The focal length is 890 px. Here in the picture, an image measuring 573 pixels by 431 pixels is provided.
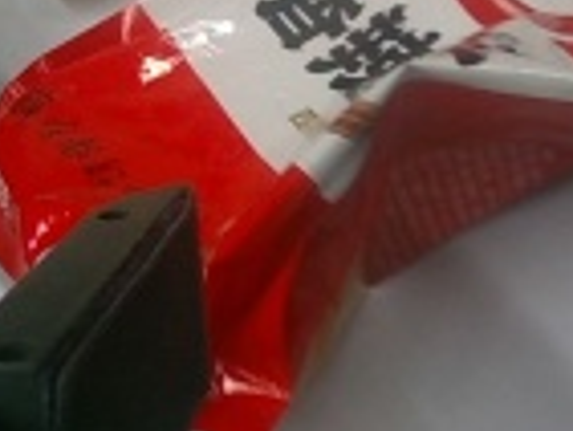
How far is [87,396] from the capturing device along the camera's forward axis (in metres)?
0.07

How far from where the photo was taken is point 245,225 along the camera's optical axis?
133mm

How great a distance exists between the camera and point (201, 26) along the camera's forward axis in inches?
8.55

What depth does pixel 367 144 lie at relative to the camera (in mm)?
132

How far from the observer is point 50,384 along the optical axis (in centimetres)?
6.7

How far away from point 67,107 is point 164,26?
1.26 inches

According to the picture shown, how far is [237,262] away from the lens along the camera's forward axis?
0.13m

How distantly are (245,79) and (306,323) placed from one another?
0.256ft

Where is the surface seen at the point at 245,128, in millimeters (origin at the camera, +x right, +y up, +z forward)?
(-8, 19, 191)

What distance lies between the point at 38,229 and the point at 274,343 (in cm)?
7.4

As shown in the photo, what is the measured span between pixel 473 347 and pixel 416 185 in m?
0.03

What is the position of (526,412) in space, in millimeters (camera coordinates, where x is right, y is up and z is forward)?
(43, -35, 155)

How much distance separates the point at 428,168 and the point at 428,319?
0.03 m

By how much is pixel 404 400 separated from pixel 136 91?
92 millimetres

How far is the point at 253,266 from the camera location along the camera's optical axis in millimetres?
132

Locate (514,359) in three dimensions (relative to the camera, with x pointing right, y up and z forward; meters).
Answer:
(0.042, -0.027, 0.160)

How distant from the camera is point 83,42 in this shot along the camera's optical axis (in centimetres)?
22.0

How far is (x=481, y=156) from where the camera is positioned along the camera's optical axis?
0.503 feet
